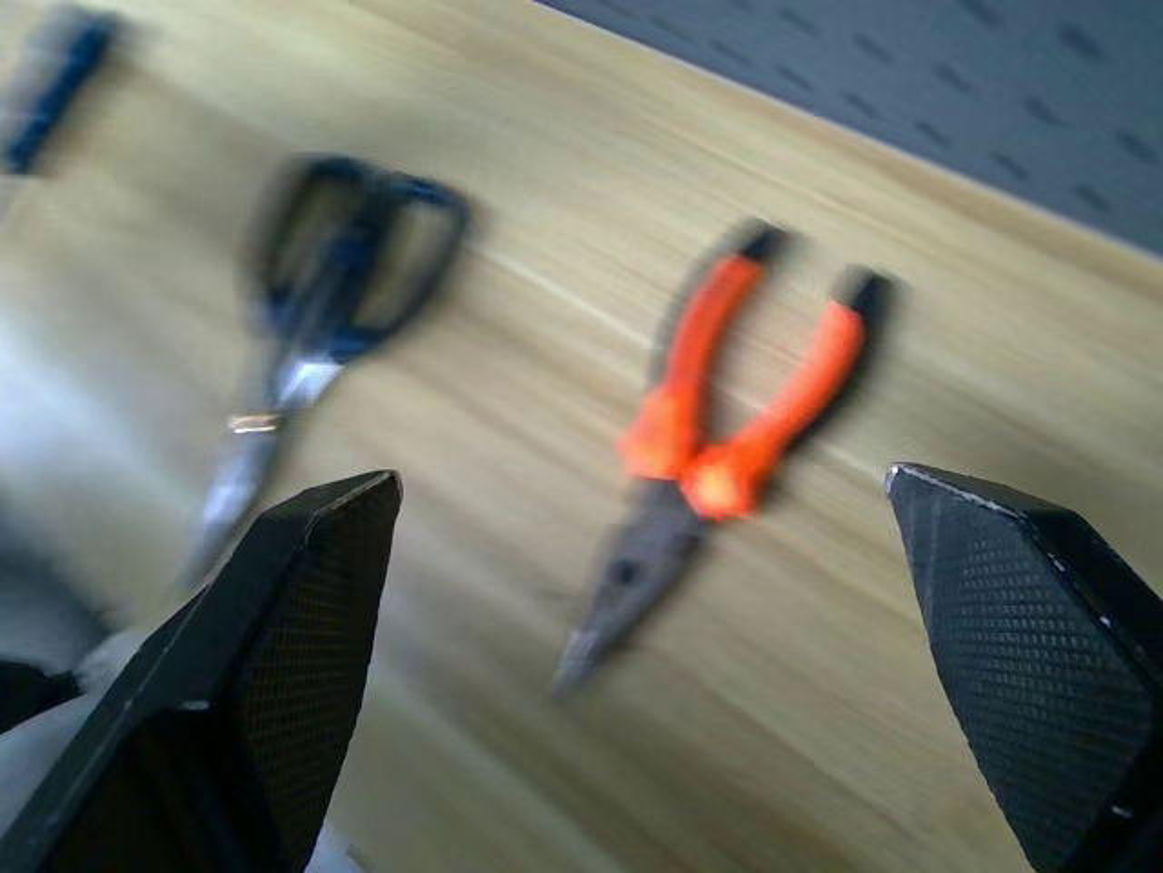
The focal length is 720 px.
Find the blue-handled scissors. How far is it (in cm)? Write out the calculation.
Location: (340, 213)
Endpoints: (179, 579), (393, 174)
Span in pixels = sqrt((393 - 179)^2 + (579 - 174)^2) = 458 px
Actual span: about 17.2 cm
Distance from the camera = focal length * actual span / span in pixels = 720 * 17.2 / 458 = 27.0 cm
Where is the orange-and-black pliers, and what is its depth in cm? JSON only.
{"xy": [700, 486], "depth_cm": 21.3}
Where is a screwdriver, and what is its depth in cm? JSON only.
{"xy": [79, 37], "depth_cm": 34.5}
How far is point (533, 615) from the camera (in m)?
0.228
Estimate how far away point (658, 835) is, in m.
0.205
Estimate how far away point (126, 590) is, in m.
0.267
